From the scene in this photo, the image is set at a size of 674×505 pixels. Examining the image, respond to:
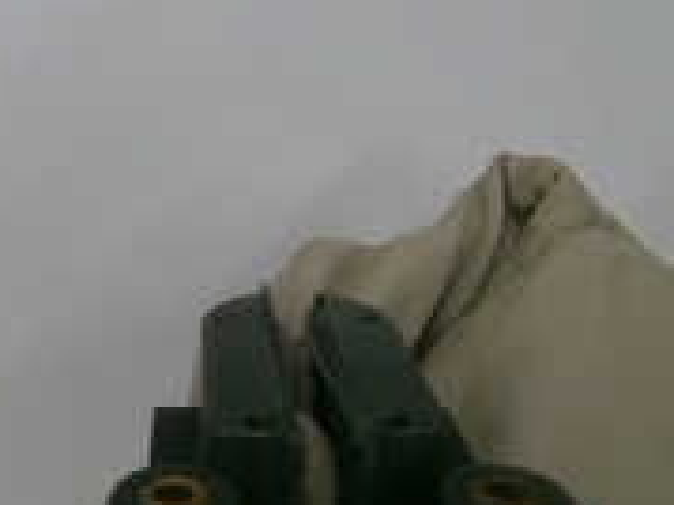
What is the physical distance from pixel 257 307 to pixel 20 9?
0.616 ft

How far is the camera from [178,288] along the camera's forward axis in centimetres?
21.6

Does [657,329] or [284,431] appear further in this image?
[657,329]

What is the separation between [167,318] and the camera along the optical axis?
0.211 metres

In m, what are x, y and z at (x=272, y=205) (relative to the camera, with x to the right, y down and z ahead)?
(-0.019, -0.013, 0.232)

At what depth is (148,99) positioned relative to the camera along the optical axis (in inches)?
9.66

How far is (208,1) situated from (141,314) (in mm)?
114

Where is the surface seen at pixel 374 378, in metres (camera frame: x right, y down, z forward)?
(0.004, 0.014, 0.090)

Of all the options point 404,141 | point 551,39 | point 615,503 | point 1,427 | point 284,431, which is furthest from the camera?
point 551,39

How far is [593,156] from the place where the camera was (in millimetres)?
254

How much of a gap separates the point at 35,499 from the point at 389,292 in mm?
99

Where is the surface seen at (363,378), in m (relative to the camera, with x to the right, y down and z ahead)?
(0.003, 0.014, 0.090)

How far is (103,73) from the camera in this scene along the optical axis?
0.249 meters

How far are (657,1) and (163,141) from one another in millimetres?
166

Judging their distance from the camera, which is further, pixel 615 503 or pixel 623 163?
pixel 623 163

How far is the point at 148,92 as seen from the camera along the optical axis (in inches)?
9.73

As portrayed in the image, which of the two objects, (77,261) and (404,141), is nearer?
(77,261)

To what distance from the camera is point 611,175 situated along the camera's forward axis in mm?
251

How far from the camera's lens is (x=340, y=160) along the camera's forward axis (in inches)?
9.55

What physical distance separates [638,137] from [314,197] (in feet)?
0.323

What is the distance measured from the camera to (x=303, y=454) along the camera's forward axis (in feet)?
0.297

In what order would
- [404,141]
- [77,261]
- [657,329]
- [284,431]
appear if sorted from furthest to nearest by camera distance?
[404,141], [77,261], [657,329], [284,431]

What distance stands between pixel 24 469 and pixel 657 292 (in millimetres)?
144
